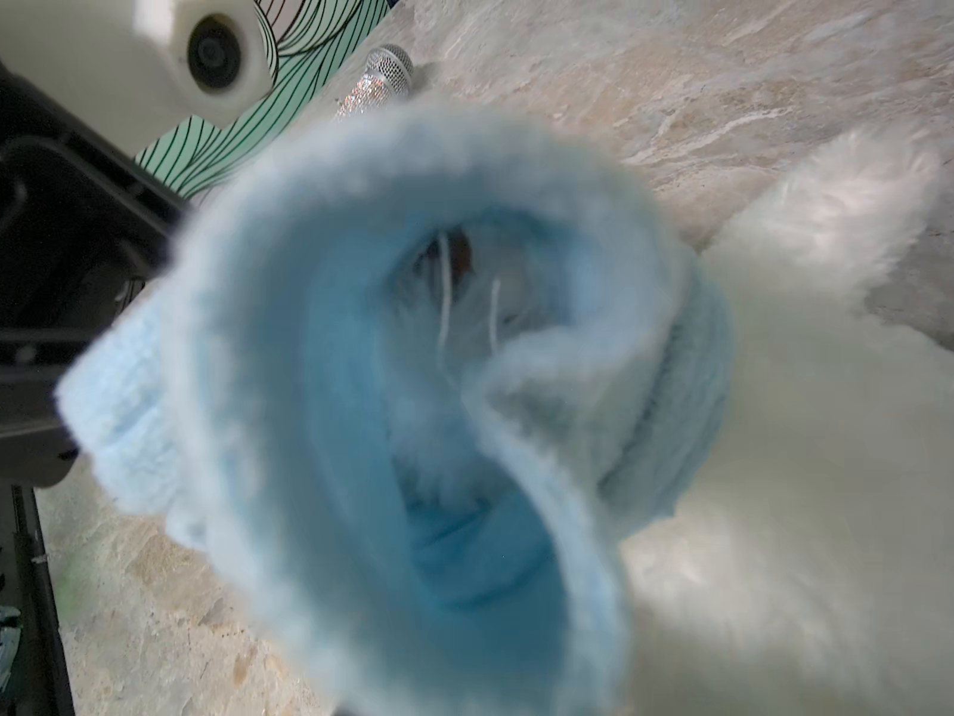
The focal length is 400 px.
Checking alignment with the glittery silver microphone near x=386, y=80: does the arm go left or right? Left
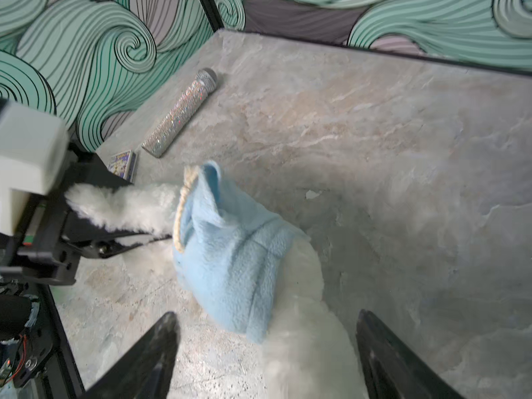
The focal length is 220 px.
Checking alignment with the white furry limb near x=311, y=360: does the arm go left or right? Right
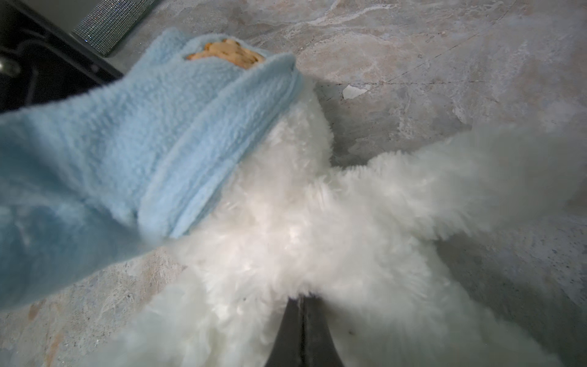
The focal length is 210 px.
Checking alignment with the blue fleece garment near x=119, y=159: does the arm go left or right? Left
